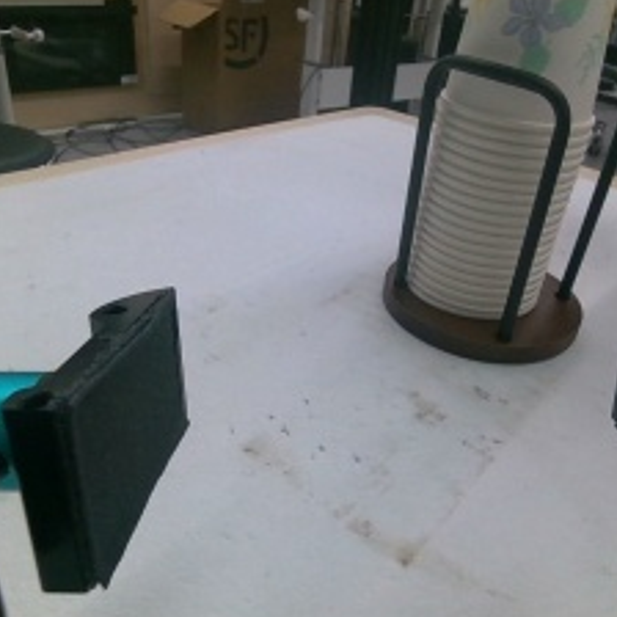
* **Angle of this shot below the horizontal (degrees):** 31
